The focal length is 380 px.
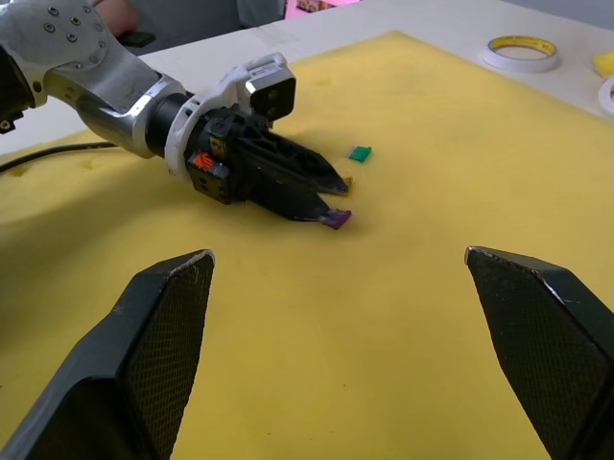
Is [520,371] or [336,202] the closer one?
[520,371]

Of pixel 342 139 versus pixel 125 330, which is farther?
pixel 342 139

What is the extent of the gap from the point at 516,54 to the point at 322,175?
46.9 centimetres

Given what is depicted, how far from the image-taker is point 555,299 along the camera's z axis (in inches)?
2.66

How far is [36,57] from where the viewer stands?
22.5 cm

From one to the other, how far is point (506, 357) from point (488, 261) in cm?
2.3

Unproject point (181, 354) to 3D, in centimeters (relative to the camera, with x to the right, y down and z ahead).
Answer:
(-2.5, 2.6, 7.6)

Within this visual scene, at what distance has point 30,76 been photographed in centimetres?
22.8

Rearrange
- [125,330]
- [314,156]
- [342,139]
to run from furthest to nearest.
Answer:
[342,139] > [314,156] > [125,330]

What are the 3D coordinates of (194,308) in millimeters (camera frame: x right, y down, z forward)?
(-26, 18, 86)

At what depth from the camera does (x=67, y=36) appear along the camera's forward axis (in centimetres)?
23.3

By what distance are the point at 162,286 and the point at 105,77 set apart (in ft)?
0.78

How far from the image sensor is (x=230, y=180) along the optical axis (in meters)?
0.25

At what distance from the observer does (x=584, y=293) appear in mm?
69

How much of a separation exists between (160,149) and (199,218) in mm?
55

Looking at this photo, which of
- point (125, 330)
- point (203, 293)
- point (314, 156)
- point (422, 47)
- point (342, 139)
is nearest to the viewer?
point (125, 330)

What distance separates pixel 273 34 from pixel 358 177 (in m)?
0.41

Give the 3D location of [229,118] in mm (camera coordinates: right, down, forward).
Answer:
(-49, -71, 243)

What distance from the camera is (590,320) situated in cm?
6.3

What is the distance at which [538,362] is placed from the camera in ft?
0.24

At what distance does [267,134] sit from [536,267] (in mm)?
194

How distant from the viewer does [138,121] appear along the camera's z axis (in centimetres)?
25.3

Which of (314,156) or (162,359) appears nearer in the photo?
(162,359)
